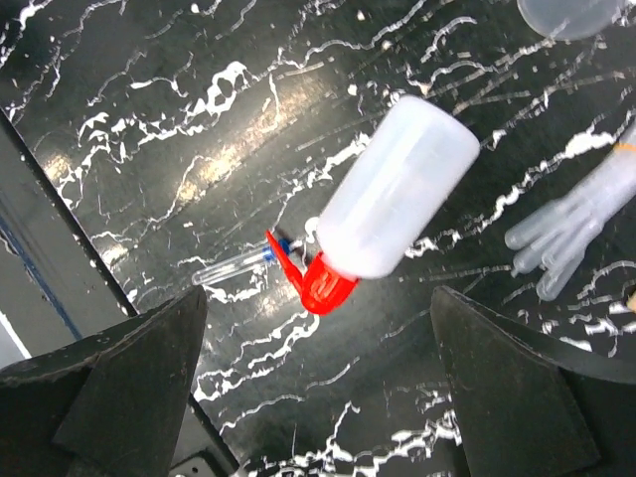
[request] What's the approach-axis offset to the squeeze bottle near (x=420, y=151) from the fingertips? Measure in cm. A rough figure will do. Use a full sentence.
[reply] The along-axis distance from the fingertips to the squeeze bottle near (x=420, y=151) works out to 10 centimetres.
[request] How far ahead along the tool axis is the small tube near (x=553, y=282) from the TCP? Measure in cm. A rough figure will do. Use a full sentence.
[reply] Depth-wise, along the approach, the small tube near (x=553, y=282) lies in front of the fingers by 6 centimetres.
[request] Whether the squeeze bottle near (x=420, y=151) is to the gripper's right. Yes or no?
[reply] Yes.
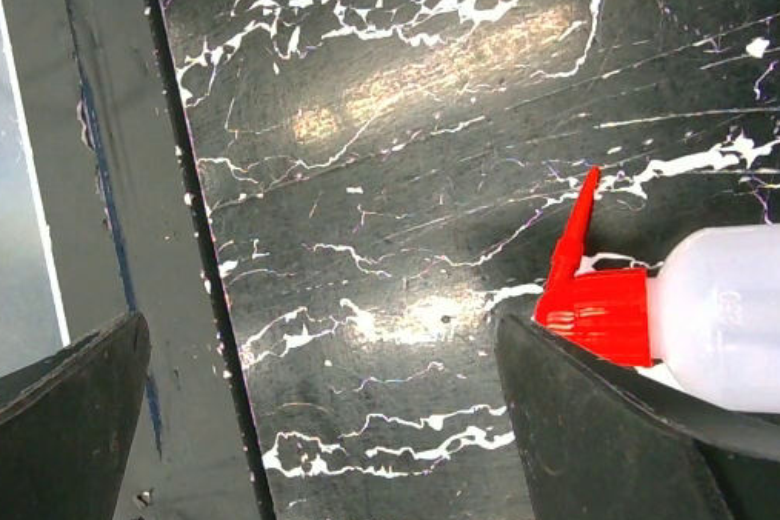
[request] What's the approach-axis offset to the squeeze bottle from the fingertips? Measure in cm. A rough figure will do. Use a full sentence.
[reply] The along-axis distance from the fingertips to the squeeze bottle works out to 2 centimetres.
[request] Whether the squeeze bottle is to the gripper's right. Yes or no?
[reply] Yes.
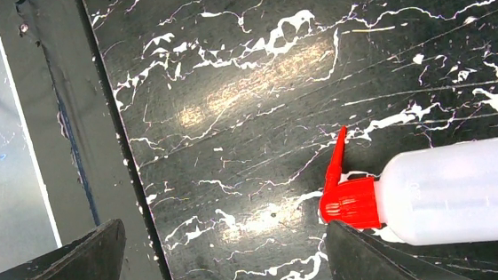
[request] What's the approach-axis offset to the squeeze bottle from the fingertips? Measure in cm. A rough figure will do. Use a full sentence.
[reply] The along-axis distance from the fingertips to the squeeze bottle works out to 4 centimetres.
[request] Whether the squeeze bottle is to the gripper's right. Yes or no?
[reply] Yes.
